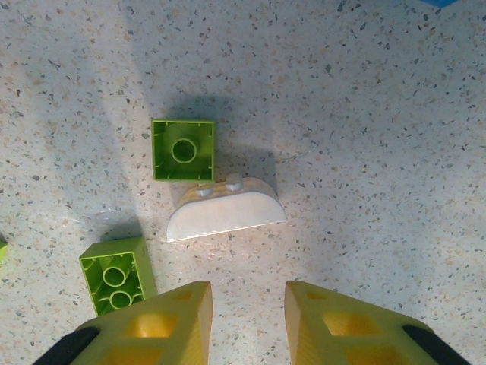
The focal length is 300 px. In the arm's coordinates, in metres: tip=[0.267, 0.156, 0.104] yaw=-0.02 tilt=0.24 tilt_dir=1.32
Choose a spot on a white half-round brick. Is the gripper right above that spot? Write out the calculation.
White half-round brick: pixel (225, 211)
Going straight down, the gripper lands at: (241, 225)
Error right in the image ≈ -0.007 m
Error up in the image ≈ 0.008 m
Image right, in the arm's axes = (cos(yaw), sin(yaw)) = (cos(-0.02), sin(-0.02)) = (1.000, -0.020)
Image up, in the arm's axes = (-sin(yaw), cos(yaw)) = (0.020, 1.000)
Move = error right · image right + error up · image up = -0.007 · (1.000, -0.020) + 0.008 · (0.020, 1.000) = (-0.007, 0.008) m
Goal = tip + move = (0.267, 0.156) + (-0.007, 0.008) = (0.260, 0.164) m
Length of the move = √((-0.007)² + 0.008²) = 0.011 m
Lined up (within 0.02 m)? 0.011 < 0.02, so yes
